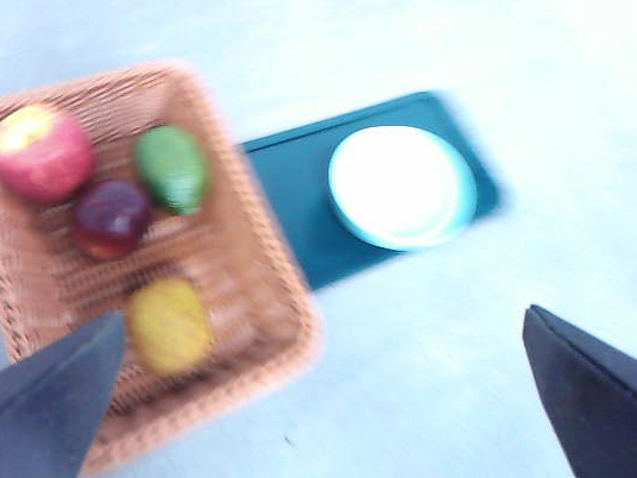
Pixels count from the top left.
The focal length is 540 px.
Question: Looking down from my wrist, is the golden oval fruit off to my left? (Y/N)
Answer: Y

Question: From the tips of the fingers, how far forward along the approach axis is the golden oval fruit, in metres? Use a full sentence.
Answer: The gripper's remaining advance to be level with the golden oval fruit is 0.221 meters.

